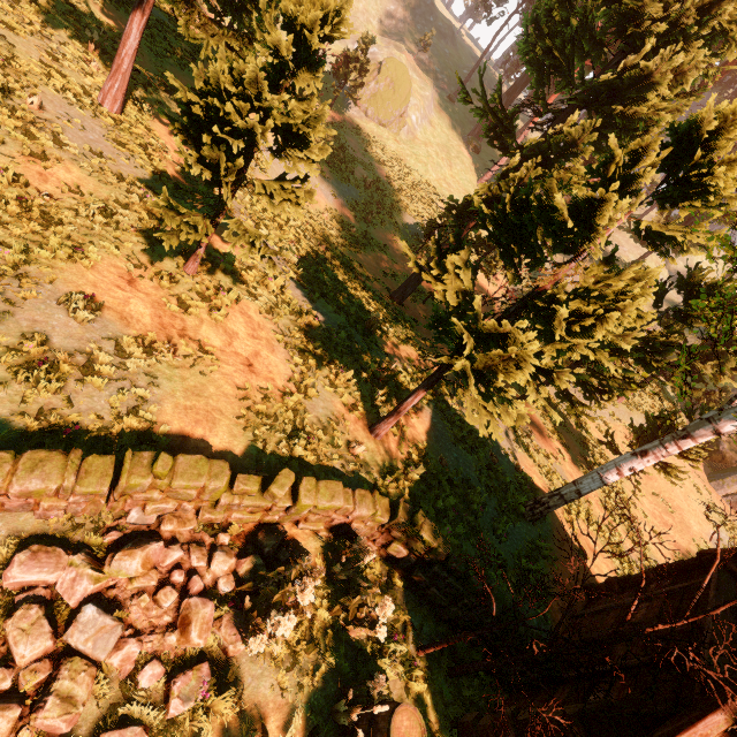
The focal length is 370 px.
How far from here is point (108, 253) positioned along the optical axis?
7.86 m

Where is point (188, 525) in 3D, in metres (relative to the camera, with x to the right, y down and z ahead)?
(-2.58, 2.25, 5.28)

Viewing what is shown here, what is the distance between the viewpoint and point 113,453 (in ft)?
17.8

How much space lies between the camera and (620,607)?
953 cm

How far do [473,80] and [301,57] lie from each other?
6869 cm

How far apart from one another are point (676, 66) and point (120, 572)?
18.3 m

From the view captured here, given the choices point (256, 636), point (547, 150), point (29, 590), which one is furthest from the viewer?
point (547, 150)

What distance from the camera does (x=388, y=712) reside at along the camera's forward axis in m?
4.82

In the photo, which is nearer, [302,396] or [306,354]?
[302,396]

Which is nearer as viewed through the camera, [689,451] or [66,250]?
[66,250]

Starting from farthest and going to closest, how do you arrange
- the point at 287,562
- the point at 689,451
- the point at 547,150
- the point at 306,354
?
the point at 689,451
the point at 547,150
the point at 306,354
the point at 287,562

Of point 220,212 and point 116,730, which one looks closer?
point 116,730

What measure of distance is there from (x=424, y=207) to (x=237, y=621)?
31.5 meters

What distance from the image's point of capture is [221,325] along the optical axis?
343 inches

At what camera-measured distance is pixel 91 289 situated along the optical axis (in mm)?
7016

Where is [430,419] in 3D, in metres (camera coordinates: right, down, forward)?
(2.00, 1.67, 11.98)

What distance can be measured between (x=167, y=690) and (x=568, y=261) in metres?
8.84

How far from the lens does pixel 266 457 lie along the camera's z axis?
7098mm

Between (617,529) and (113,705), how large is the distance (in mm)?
19199

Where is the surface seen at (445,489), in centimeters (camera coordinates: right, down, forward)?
(209, 331, 1005)

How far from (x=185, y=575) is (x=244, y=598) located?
95 centimetres

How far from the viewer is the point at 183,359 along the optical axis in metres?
7.39

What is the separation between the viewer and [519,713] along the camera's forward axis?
564 cm
